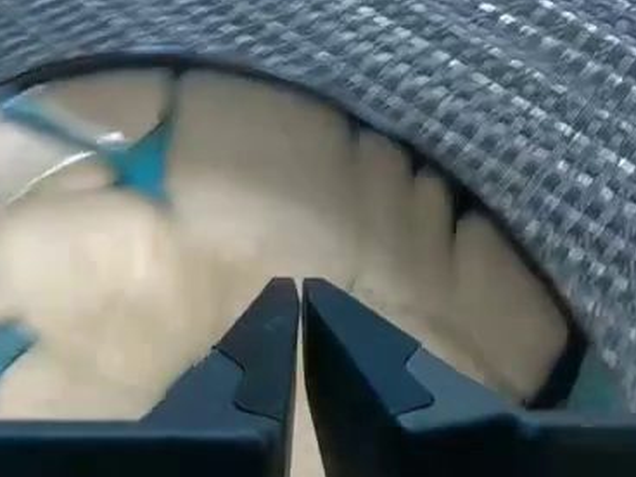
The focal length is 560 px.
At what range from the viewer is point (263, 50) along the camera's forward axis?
0.466 ft

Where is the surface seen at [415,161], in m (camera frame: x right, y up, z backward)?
(0.021, 0.017, -0.123)

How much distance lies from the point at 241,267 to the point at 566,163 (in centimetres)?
7.7

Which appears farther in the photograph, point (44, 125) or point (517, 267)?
point (44, 125)

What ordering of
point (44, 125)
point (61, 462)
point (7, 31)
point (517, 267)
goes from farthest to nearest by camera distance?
point (7, 31) > point (44, 125) > point (517, 267) > point (61, 462)

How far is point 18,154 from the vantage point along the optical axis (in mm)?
142

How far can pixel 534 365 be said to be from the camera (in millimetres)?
115

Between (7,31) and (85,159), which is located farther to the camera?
(7,31)

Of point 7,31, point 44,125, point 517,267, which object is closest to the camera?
point 517,267

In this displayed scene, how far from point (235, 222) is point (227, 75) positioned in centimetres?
3.4

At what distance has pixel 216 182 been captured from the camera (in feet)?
0.430

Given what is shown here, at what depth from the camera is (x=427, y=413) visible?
0.061 meters

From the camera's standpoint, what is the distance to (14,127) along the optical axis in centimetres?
14.1

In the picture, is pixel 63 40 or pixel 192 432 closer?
pixel 192 432

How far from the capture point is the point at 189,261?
137 millimetres

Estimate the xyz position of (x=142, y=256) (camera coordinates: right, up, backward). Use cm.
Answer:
(-4.5, -0.5, -13.9)

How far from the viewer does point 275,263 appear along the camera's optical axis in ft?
0.433

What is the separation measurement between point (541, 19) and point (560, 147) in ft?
0.095

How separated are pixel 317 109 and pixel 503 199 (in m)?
0.047

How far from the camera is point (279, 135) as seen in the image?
12.5 centimetres

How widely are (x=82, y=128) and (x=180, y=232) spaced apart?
36mm

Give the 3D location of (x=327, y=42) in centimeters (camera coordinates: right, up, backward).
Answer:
(0.2, 4.9, -13.8)
